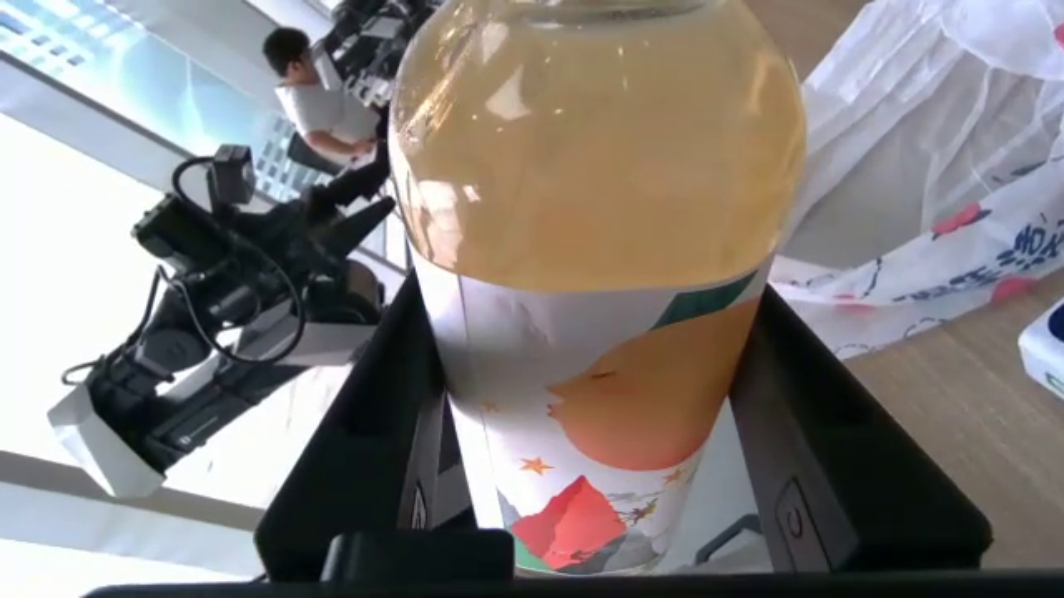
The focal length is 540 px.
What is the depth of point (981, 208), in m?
0.31
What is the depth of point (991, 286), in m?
0.33
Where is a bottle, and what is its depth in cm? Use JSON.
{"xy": [596, 135], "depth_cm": 6.9}
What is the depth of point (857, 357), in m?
0.41
